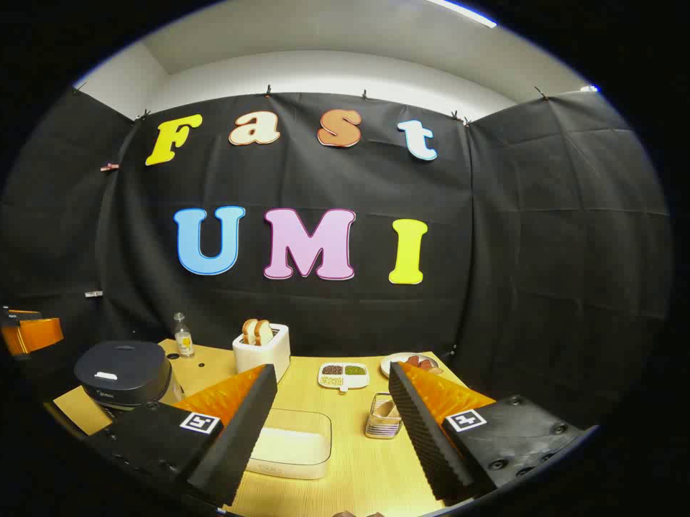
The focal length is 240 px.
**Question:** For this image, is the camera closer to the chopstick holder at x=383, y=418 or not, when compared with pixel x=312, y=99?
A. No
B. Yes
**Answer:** B

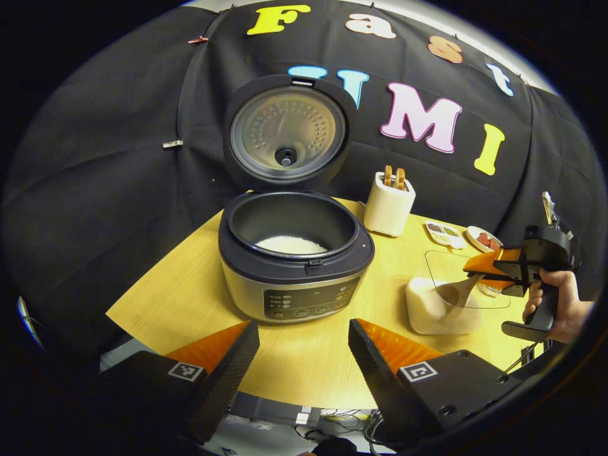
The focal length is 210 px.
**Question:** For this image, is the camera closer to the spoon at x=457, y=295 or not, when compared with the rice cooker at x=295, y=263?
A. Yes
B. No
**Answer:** B

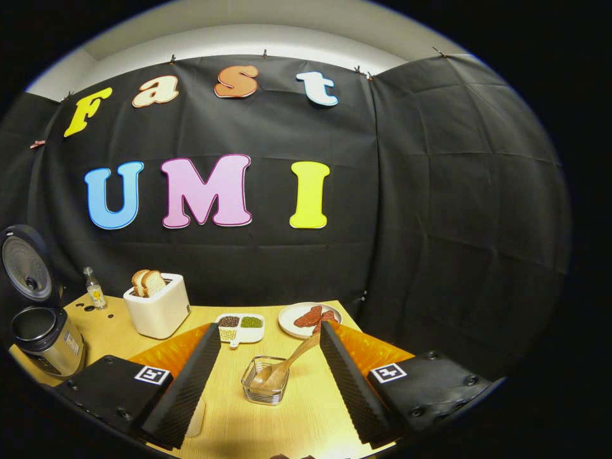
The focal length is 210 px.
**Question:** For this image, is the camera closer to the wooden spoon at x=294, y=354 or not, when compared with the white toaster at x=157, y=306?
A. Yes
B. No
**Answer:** A

